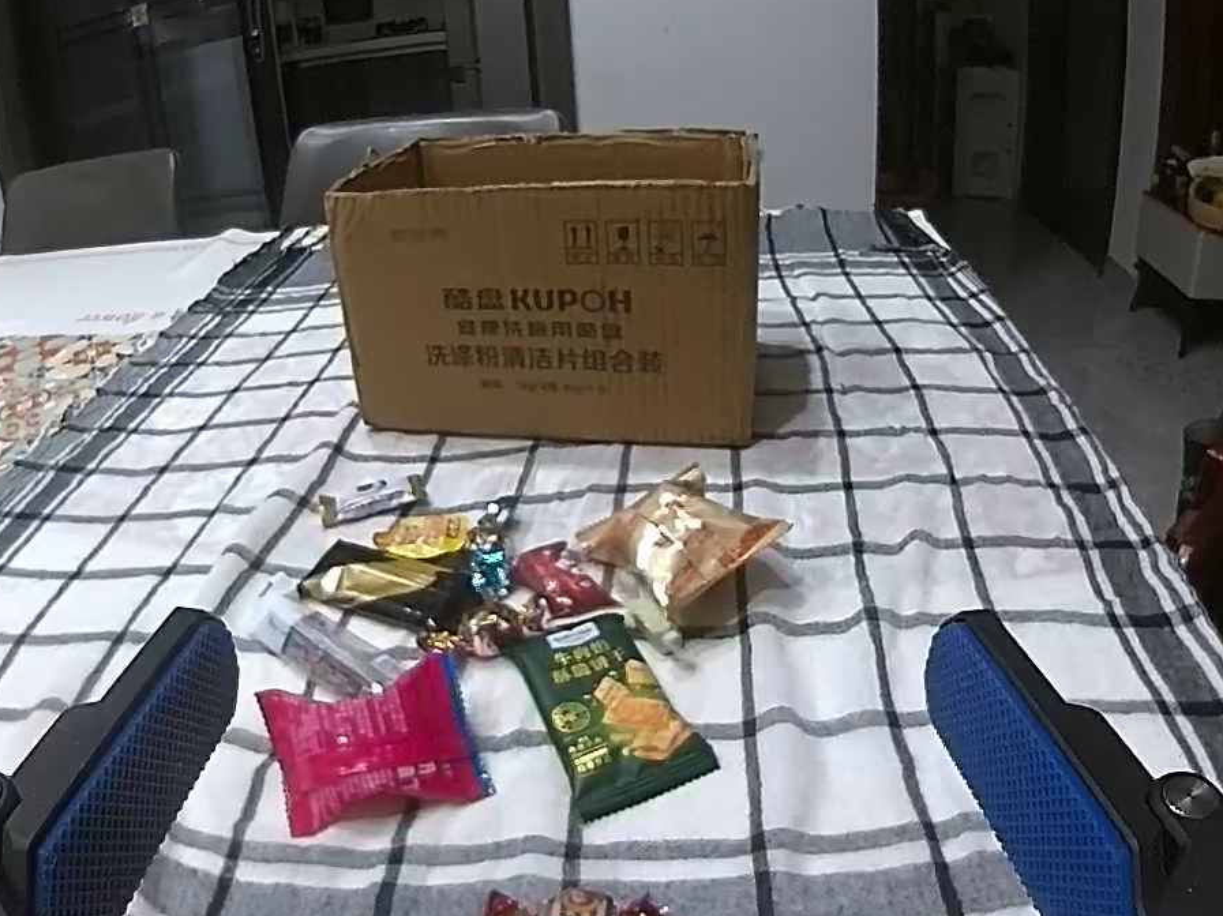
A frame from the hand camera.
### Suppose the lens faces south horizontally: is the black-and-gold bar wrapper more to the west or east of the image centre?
East

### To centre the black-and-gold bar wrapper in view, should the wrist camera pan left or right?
Left

